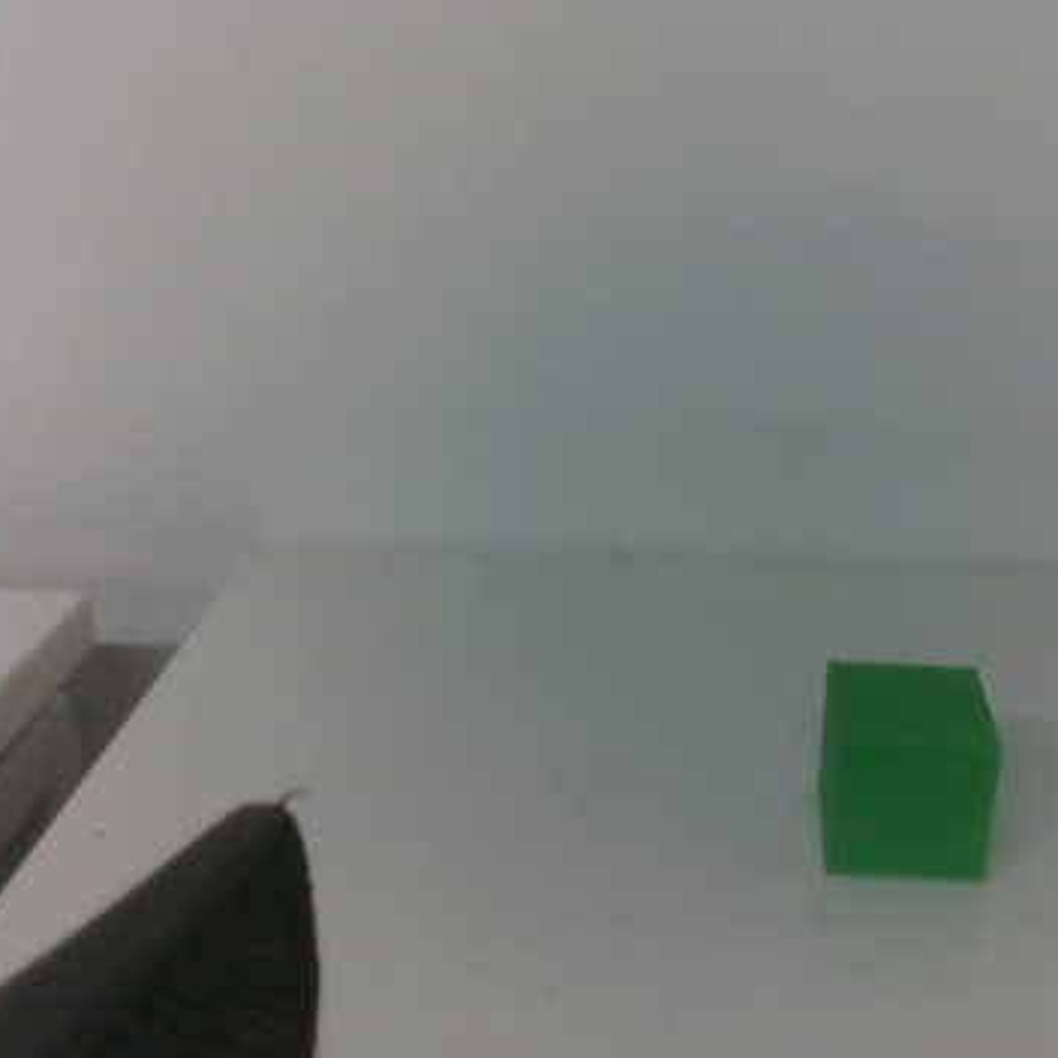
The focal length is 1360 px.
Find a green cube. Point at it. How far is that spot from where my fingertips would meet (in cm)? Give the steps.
Where the fingertips would meet: pixel (739, 874), depth ≈ 11.9 cm
Green cube: pixel (912, 746), depth ≈ 41.7 cm
Forward = object depth − fingertip depth = 41.7 − 11.9 = 29.8 cm
Right of the fingertips ≈ 6.2 cm
Down from the fingertips ≈ 3.2 cm
Total distance = √(forward² + right² + down²) = √(29.8² + 6.2² + 3.2²) = 30.6 cm
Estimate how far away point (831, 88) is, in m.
0.56
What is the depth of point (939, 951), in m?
0.41
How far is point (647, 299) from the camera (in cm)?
60.2
